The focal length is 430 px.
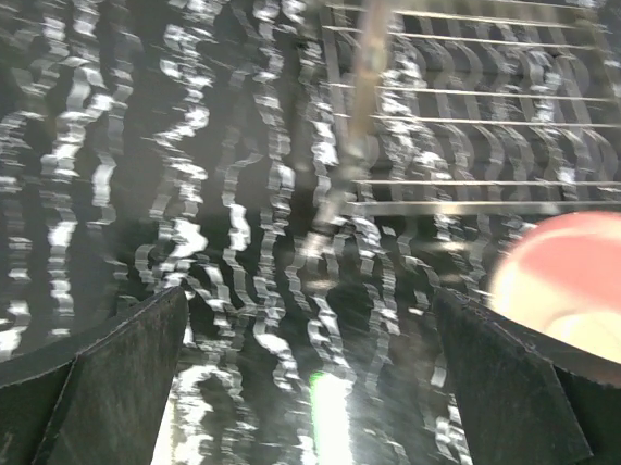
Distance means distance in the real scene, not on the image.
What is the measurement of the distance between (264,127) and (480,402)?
44.4 centimetres

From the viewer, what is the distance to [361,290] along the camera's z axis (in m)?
0.454

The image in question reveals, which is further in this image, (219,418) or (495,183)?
(495,183)

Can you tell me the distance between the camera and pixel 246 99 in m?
0.517

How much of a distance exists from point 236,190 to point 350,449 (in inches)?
11.50

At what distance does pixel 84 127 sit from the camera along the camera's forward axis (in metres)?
0.475

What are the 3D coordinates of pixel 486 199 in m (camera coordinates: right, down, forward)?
(0.217, -0.041, 0.517)

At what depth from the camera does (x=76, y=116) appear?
18.82 inches

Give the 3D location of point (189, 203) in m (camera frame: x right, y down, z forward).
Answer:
(-0.130, -0.031, 0.461)

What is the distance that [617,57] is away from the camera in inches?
25.12

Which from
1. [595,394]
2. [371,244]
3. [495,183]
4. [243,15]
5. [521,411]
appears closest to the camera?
[595,394]

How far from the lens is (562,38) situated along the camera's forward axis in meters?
0.634

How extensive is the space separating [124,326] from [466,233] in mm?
455

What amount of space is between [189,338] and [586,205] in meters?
0.509

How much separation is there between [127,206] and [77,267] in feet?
0.257

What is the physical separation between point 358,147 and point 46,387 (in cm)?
28.8

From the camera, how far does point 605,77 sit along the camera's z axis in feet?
2.034

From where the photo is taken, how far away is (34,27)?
0.511 metres

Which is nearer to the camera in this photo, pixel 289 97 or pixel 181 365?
pixel 181 365

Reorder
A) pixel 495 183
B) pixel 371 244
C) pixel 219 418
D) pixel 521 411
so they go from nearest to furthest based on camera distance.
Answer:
pixel 521 411, pixel 219 418, pixel 371 244, pixel 495 183

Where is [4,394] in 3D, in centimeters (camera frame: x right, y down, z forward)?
(-4.5, 2.4, 6.2)

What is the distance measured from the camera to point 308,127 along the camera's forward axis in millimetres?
516

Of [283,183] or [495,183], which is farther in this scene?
[495,183]
